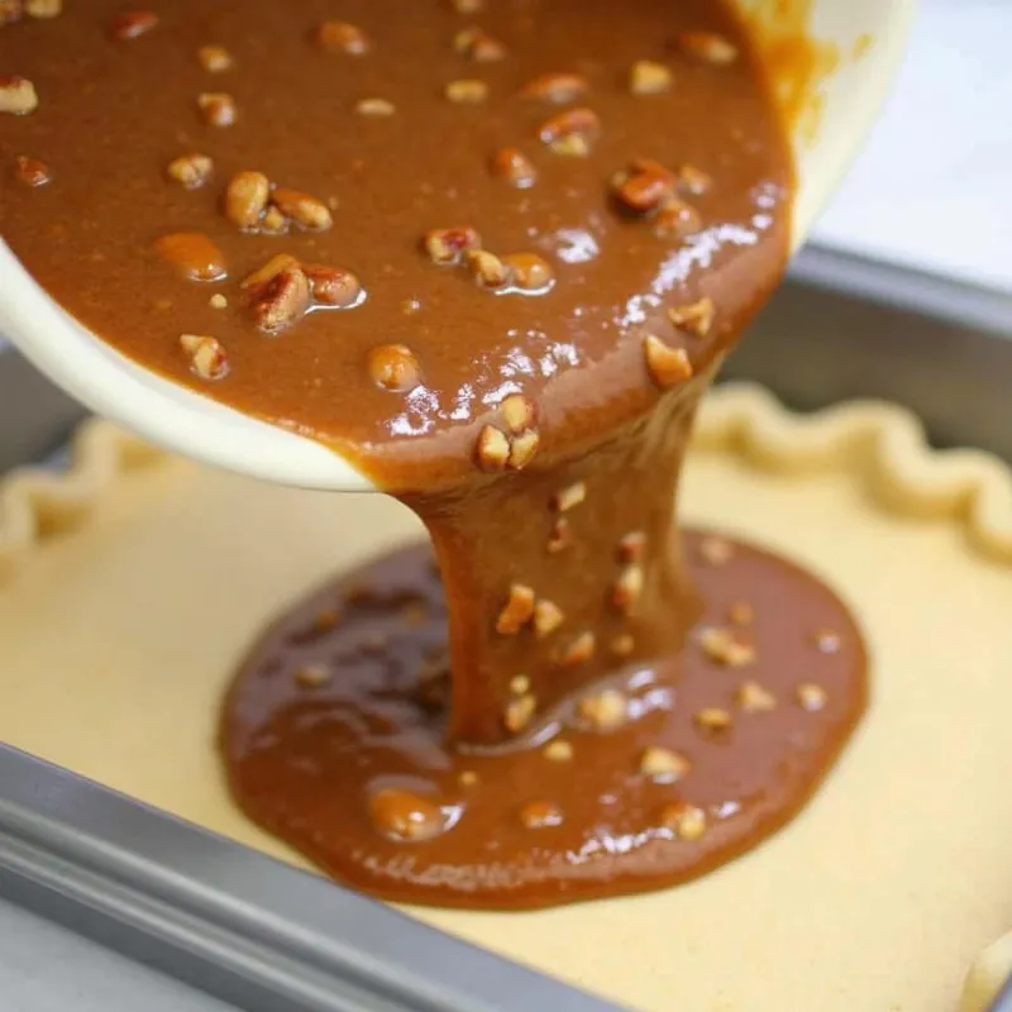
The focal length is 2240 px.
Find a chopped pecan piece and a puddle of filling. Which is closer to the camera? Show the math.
Chopped pecan piece: at (278, 295), depth ≈ 39.8 cm
Puddle of filling: at (576, 759), depth ≈ 47.3 cm
Depths: 39.8 < 47.3
Closer to the camera: chopped pecan piece
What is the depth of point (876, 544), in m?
0.54
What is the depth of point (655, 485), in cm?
46.6
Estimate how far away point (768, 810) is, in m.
0.46
